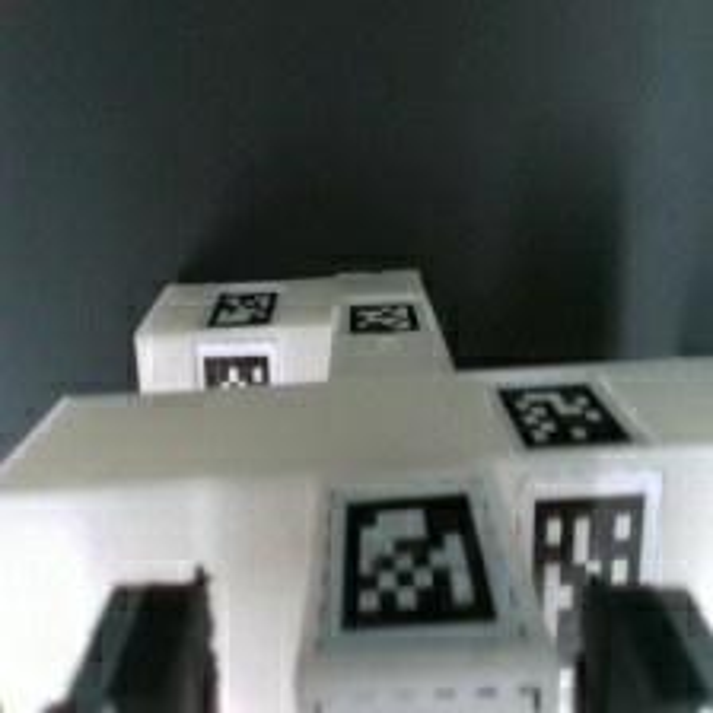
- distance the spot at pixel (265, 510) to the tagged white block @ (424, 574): 0.03 meters
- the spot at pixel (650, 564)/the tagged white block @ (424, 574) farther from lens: The spot at pixel (650, 564)
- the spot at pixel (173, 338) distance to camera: 0.16 meters
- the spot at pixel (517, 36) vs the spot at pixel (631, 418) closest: The spot at pixel (631, 418)
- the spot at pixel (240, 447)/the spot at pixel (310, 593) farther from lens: The spot at pixel (240, 447)
